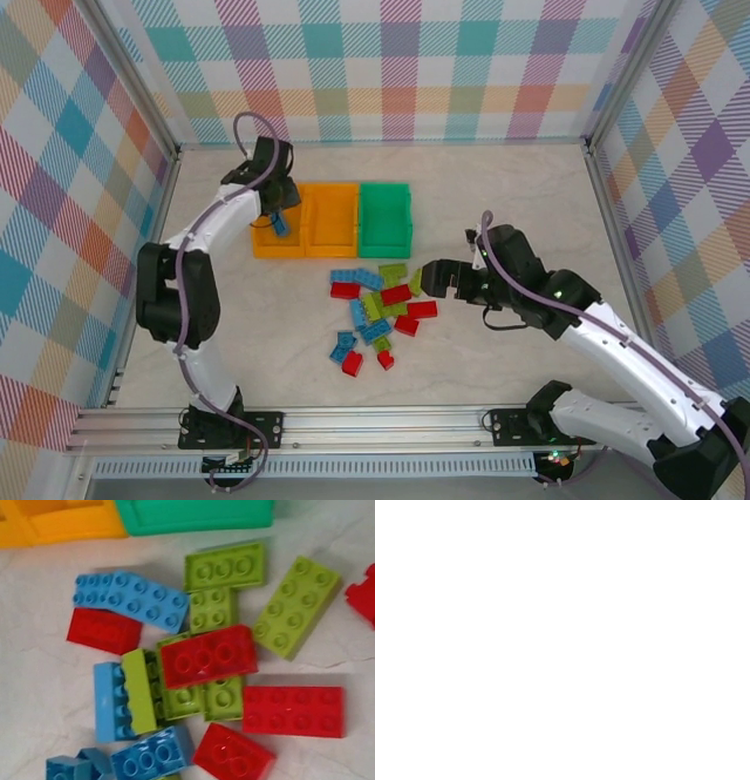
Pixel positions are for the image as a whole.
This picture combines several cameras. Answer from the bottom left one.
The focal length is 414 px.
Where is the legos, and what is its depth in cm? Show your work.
Position in the image: (205, 669)
Edge pixels: (162, 666), (255, 647)
Apparent span = √((255 − 162)² + (666 − 647)²) = 95 px
True span ≈ 6.8 cm
Distance from the camera = focal length × true span / apparent span = 414 × 6.8 / 95 = 29.6 cm
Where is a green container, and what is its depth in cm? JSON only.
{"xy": [189, 512], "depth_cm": 29.8}
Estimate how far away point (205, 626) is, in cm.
30.3
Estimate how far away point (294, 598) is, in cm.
27.3
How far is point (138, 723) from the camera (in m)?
0.308
